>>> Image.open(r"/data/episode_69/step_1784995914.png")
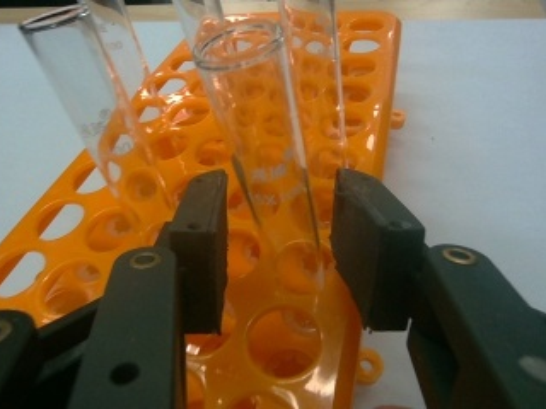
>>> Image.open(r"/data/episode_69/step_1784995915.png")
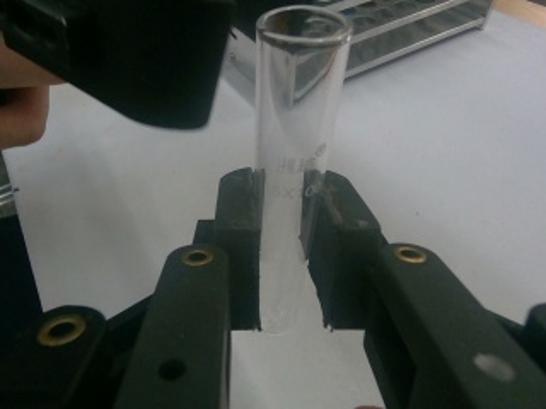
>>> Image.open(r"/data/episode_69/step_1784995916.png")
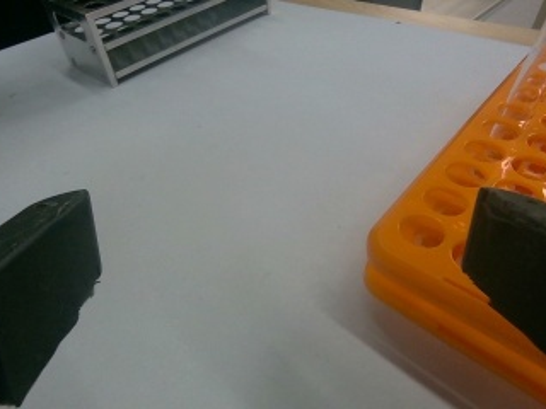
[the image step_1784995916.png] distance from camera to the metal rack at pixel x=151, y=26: 378mm
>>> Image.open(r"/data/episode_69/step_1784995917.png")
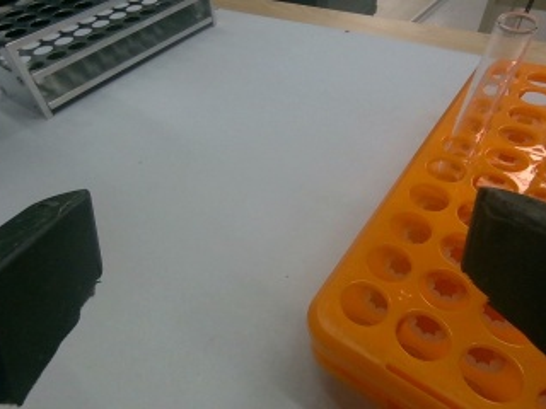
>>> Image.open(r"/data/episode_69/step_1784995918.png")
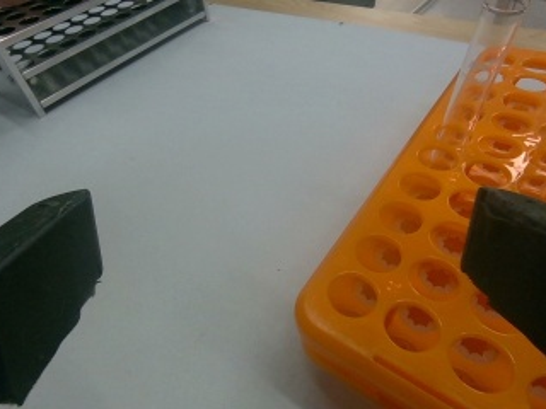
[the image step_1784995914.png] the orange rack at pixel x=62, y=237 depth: 128mm
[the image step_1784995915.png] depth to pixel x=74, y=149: 271mm
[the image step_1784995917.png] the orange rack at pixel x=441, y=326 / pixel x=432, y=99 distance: 241mm
